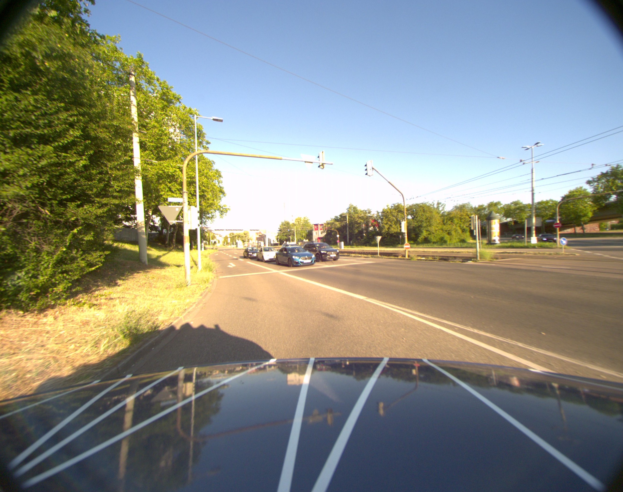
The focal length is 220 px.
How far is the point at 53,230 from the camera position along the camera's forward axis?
13.9 feet

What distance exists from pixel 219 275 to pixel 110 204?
29.1 ft

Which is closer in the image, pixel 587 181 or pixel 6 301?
pixel 6 301

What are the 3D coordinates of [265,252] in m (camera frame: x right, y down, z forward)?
(-4.62, 0.39, 21.35)

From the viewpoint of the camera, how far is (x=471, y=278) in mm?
9007

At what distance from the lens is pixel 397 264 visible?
15.0 meters

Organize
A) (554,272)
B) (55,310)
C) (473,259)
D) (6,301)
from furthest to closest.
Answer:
(473,259) → (554,272) → (55,310) → (6,301)

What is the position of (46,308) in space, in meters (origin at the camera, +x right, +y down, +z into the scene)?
(-4.84, 1.08, 3.97)

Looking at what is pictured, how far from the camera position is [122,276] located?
27.6 ft

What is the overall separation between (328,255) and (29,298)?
15.0 meters

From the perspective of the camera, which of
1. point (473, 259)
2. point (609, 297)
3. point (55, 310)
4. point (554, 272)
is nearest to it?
point (55, 310)

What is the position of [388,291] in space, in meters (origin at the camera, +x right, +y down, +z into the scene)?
(2.50, 1.43, 7.28)

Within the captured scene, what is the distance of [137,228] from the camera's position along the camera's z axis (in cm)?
1171

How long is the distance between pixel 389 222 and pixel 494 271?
157ft

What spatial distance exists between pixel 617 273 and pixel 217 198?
164ft

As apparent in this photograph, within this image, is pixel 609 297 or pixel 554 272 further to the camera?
pixel 554 272

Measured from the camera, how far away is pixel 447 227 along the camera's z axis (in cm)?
5694

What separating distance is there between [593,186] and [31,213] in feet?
274

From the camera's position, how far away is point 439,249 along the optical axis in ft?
108

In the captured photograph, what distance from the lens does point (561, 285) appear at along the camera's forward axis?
7.18 m

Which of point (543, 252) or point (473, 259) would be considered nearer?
point (473, 259)

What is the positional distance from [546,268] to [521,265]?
1.36 m

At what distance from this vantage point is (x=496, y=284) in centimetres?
766
